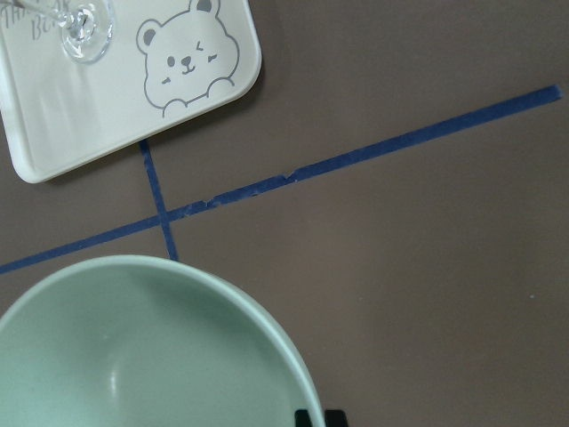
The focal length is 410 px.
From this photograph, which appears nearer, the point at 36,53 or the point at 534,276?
the point at 534,276

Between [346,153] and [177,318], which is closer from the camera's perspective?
[177,318]

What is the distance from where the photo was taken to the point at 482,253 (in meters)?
0.282

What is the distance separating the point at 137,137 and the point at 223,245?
0.127 meters

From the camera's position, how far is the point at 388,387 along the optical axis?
31.3 cm

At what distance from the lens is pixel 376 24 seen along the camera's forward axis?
0.298 m

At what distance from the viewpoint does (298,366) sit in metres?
0.168

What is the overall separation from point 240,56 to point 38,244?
0.312 metres

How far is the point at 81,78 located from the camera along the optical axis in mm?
412

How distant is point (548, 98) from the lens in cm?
26.0

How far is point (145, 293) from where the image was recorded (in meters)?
0.181

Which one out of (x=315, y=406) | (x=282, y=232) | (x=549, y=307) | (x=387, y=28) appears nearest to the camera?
(x=315, y=406)

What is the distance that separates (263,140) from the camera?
0.340 meters

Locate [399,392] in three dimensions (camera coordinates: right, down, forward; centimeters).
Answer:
(8.6, 13.6, 31.0)

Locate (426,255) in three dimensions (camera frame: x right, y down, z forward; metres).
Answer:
(0.101, 0.031, 0.296)

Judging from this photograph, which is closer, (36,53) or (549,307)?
(549,307)

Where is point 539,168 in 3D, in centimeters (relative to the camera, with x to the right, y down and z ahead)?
(16.4, -2.8, 26.5)

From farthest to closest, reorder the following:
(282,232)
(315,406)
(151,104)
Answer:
1. (151,104)
2. (282,232)
3. (315,406)

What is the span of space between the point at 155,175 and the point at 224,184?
0.076 metres

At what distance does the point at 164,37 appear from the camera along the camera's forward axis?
1.214ft

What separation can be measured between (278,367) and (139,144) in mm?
284

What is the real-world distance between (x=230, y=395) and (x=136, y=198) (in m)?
0.264

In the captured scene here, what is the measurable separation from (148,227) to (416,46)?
0.915 ft
